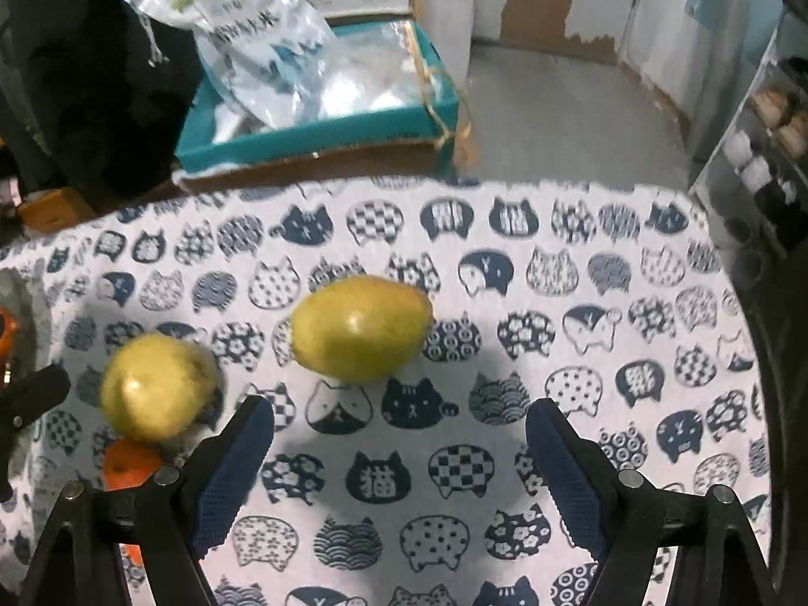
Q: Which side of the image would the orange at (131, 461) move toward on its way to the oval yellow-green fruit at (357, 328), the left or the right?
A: Right
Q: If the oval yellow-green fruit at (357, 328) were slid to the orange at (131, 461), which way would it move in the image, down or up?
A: Down
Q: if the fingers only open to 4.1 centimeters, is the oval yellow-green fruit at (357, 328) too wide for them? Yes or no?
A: Yes
